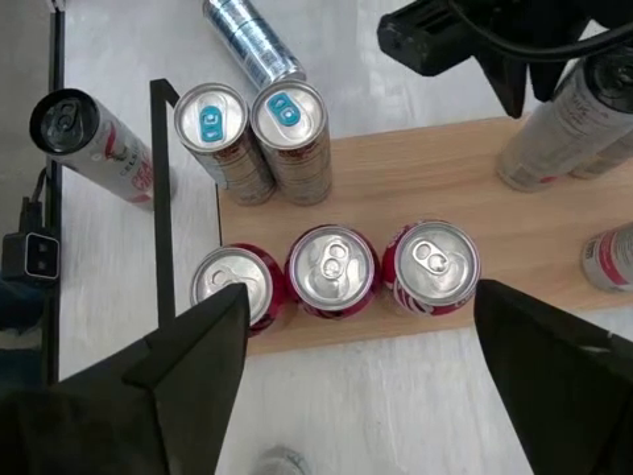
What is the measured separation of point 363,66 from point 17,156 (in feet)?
4.254

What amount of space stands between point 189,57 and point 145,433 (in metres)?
0.525

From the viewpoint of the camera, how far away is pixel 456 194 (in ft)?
1.313

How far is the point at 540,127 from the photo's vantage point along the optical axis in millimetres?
314

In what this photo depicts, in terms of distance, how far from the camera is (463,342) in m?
0.416

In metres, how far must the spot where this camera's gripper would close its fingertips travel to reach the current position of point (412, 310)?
0.179

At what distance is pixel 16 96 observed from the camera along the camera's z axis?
54.05 inches

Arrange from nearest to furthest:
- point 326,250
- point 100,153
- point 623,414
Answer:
point 623,414, point 326,250, point 100,153

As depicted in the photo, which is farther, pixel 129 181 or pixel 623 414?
pixel 129 181

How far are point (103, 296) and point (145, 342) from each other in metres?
0.429

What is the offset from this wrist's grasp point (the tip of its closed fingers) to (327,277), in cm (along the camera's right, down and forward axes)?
(-0.4, 0.7, 16.3)

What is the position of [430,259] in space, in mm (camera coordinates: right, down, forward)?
(72, 14, 268)

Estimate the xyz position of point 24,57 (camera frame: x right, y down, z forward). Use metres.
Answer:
(-0.966, -0.596, 1.404)

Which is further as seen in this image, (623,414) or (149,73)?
(149,73)

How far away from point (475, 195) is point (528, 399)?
0.340 metres

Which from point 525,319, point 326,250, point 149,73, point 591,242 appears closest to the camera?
point 525,319

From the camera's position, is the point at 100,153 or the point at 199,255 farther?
the point at 199,255

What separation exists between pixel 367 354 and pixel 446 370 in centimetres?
7.8

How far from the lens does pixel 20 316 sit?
1077 millimetres

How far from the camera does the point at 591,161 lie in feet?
1.202

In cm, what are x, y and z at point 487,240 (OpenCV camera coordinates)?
(15.6, 0.3, 38.9)

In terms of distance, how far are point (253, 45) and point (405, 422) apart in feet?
1.322

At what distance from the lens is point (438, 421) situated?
40.2cm

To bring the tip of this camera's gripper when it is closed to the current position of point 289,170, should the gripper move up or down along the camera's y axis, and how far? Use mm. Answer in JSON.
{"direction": "up", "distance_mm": 68}

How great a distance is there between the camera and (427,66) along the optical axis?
221mm

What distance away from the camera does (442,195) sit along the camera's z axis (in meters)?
0.401

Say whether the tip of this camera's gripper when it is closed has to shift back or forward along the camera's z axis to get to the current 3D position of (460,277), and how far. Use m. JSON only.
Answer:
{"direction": "forward", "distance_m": 0.156}
